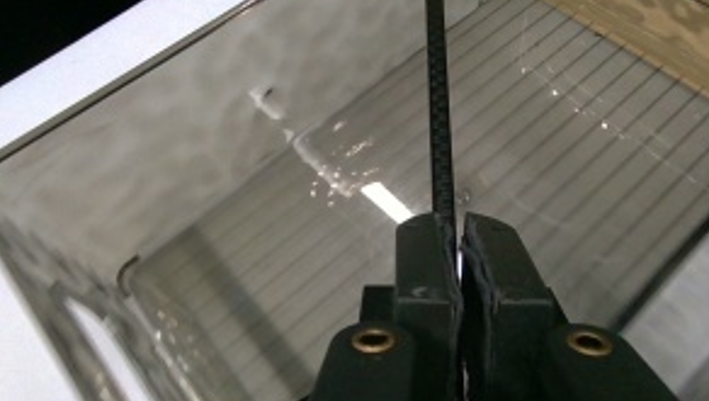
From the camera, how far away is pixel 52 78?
29.4 cm

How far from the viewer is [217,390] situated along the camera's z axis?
0.646ft

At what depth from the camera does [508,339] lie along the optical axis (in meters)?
0.069

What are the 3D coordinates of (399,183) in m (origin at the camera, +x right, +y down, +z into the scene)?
(0.020, -0.007, 0.225)

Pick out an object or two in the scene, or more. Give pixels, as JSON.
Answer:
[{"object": "chopstick", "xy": [438, 83]}]

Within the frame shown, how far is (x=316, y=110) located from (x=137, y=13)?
143 millimetres

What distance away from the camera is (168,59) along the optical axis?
180mm

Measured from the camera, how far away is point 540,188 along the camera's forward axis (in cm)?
21.3

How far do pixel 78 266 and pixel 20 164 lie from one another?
1.77 inches

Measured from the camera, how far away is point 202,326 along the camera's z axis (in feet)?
0.689

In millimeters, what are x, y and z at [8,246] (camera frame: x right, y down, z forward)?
(-94, 13, 152)

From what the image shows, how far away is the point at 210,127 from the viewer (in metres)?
0.209

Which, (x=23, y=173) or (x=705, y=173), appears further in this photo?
(x=705, y=173)

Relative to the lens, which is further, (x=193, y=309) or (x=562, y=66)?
(x=562, y=66)

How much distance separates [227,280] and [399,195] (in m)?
0.078

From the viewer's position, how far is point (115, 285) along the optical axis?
219mm

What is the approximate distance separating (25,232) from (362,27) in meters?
0.146

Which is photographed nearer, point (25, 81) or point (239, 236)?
point (239, 236)
